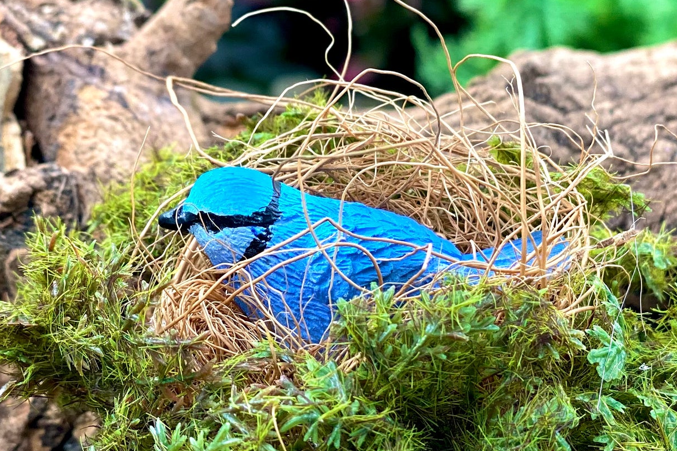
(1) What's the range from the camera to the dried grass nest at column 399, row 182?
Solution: 26.0 centimeters
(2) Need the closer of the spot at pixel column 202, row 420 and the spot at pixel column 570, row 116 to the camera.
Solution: The spot at pixel column 202, row 420
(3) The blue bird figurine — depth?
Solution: 23.7 centimeters
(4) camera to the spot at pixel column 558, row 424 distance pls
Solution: 21.0 centimeters
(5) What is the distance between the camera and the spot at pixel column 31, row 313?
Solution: 22.0 centimeters
